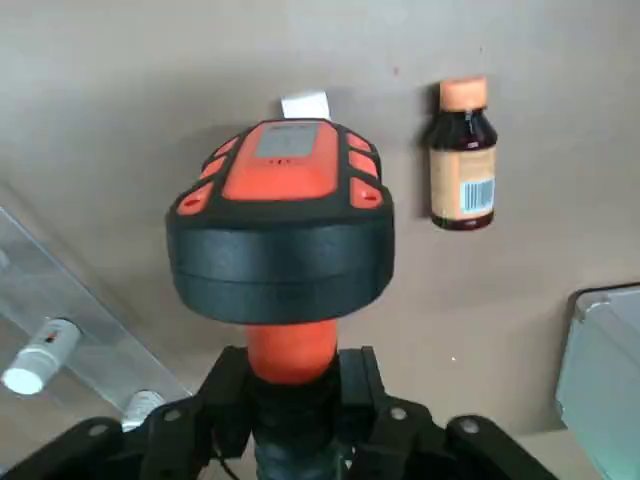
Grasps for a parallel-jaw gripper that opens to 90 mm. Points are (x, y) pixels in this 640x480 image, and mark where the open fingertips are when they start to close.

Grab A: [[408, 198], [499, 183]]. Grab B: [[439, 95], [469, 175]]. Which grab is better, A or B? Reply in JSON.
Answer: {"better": "A", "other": "too_narrow"}

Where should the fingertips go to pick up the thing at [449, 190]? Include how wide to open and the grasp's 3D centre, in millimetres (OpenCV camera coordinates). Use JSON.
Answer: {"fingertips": [[397, 167], [509, 143]], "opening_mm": 82, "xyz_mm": [94, -64, 278]}

